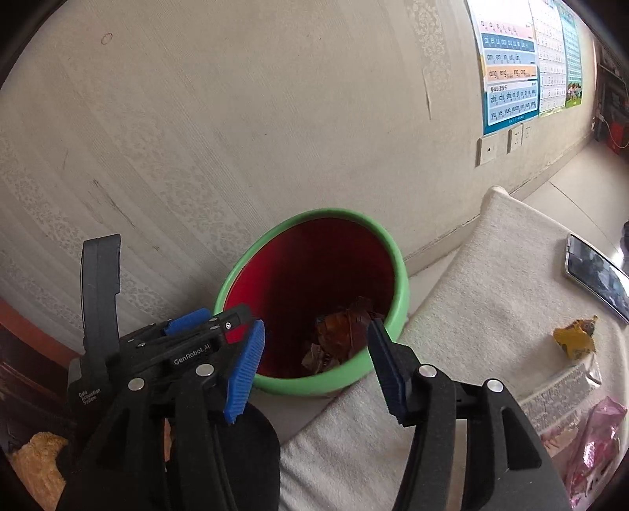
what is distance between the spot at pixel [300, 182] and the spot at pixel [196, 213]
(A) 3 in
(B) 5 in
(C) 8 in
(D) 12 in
C
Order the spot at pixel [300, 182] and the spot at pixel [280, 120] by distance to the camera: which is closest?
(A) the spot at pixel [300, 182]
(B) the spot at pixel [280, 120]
B
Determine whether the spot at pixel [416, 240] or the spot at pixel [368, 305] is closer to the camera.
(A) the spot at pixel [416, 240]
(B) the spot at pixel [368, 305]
B
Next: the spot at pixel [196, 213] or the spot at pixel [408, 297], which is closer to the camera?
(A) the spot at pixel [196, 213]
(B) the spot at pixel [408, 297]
B
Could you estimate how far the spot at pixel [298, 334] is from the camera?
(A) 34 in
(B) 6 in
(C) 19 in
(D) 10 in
C
